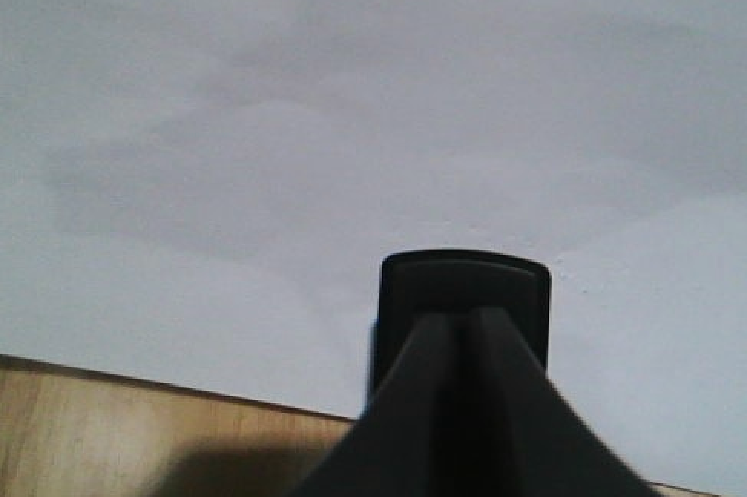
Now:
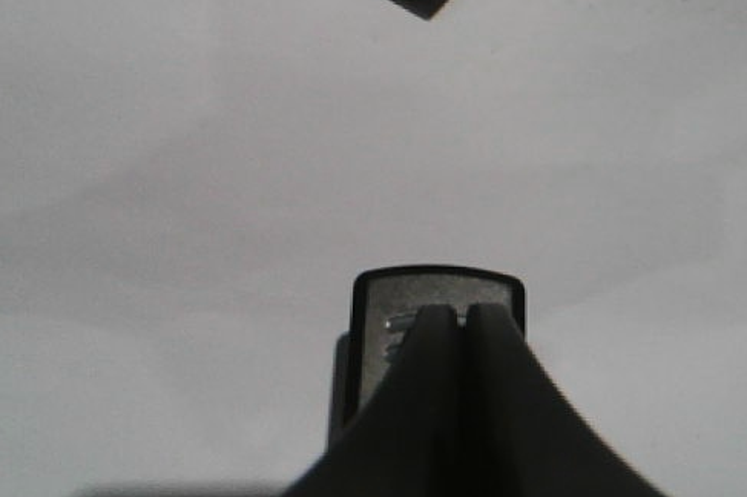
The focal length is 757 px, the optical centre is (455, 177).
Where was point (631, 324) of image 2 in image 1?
[643, 293]
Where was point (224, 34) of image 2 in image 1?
[289, 31]
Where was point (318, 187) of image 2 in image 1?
[369, 168]
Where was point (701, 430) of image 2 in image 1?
[703, 387]
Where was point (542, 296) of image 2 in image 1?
[564, 267]
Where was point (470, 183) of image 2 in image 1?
[503, 165]
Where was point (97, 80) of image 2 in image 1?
[182, 74]
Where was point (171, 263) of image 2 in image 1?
[245, 232]
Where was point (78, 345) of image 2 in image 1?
[172, 300]
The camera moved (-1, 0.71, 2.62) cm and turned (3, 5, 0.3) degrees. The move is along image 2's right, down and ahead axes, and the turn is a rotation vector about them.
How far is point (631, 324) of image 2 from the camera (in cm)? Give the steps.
In image 1: (643, 293)
Lens distortion: small
Corrected for the turn = (643, 293) rotated by (-3, -5, -0.3) degrees = (576, 331)
Shift in x = 576 − 631 = -55 px
Pixels from centre = 576 − 455 = 121 px
Depth = (focal length × move right − pixels from centre × move ahead) / shift = (757 × (-1) − 121 × 2.62) / (-55) = (-757 − 317.02) / (-55) = -1074.02 / (-55) = 19.5 cm
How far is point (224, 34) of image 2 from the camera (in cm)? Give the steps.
In image 1: (289, 31)
Lens distortion: small
Corrected for the turn = (289, 31) rotated by (-3, -5, -0.3) degrees = (219, 70)
Shift in y = 70 − 34 = 36 px
Pixels from centre = 70 − 177 = -107 px
Depth = (focal length × move down − pixels from centre × move ahead) / shift = (757 × 0.71 − (-107) × 2.62) / 36 = (537.47 − (-280.34)) / 36 = 817.81 / 36 = 22.7 cm
